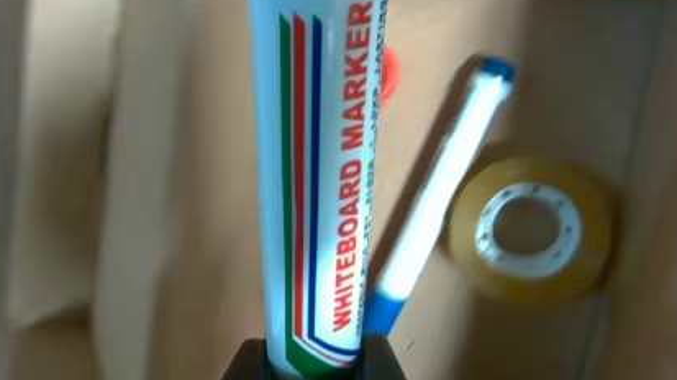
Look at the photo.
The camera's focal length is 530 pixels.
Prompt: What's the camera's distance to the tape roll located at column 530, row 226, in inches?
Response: 8.3

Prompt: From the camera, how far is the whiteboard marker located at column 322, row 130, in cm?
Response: 6.0

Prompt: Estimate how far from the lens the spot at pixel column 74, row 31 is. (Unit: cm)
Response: 25.6

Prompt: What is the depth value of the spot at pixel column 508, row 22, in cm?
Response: 21.1

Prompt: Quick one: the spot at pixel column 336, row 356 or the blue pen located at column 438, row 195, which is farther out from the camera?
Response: blue pen located at column 438, row 195

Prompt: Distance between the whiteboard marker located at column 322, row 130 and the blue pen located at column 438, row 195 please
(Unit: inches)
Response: 6.3

